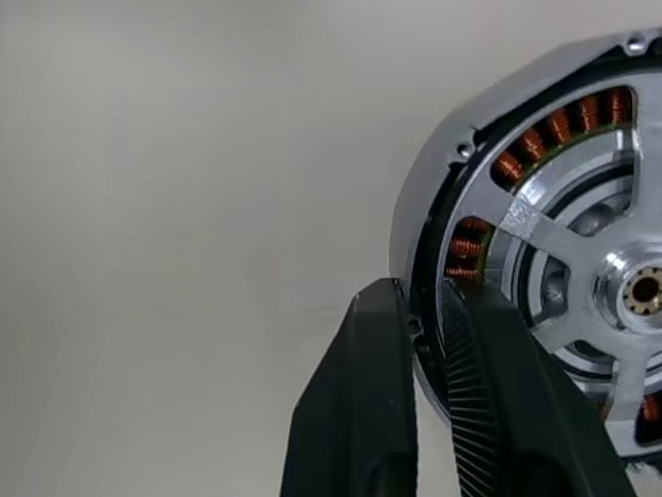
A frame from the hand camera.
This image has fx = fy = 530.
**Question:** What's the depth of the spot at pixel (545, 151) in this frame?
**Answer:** The z-distance from the camera to the spot at pixel (545, 151) is 8.6 centimeters.

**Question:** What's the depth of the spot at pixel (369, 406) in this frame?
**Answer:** The z-distance from the camera to the spot at pixel (369, 406) is 6.2 centimeters.

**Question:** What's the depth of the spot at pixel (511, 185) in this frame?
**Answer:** The z-distance from the camera to the spot at pixel (511, 185) is 8.6 centimeters.

